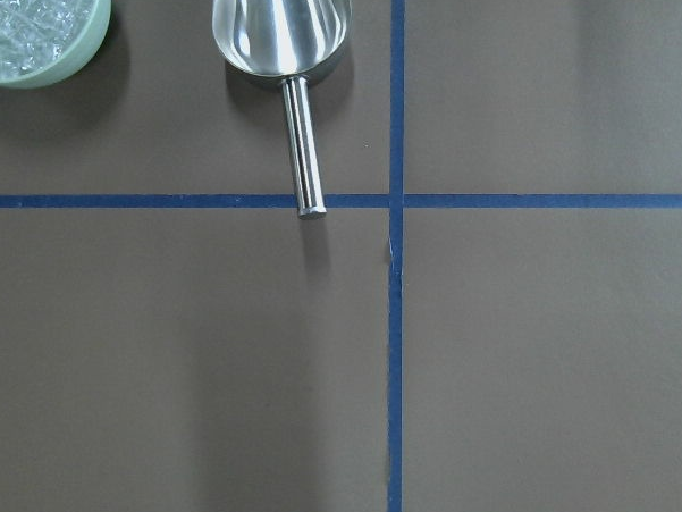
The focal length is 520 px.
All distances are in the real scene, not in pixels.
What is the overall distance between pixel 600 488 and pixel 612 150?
24.2 cm

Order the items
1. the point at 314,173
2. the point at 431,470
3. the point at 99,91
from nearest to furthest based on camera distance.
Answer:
the point at 314,173, the point at 431,470, the point at 99,91

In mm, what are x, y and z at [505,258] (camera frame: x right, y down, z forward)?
(119, 2, 382)

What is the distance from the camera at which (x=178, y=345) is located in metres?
0.39

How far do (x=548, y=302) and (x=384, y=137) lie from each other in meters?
0.17

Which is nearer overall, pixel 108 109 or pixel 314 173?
pixel 314 173

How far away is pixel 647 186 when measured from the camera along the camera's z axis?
1.249 feet

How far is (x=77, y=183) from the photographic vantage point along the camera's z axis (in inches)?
15.66

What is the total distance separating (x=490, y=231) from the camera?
38.3 centimetres

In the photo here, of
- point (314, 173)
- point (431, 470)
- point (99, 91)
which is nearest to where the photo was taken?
point (314, 173)

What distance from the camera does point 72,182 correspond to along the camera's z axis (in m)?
0.40

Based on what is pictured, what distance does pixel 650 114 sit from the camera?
1.257ft

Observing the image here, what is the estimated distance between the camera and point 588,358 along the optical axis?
37.6 cm

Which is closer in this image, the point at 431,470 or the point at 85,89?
the point at 431,470

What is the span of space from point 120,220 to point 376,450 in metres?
0.25

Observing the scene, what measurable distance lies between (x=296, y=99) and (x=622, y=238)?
0.25m

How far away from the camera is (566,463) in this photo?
373 mm

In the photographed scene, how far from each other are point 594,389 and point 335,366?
0.18 m

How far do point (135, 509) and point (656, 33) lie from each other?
0.52 metres

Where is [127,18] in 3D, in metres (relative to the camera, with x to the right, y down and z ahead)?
(-0.165, -0.183, 0.403)

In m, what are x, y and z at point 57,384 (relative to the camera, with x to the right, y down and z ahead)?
(-0.212, 0.096, 0.390)

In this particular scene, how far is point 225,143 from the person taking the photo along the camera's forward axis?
39.5cm
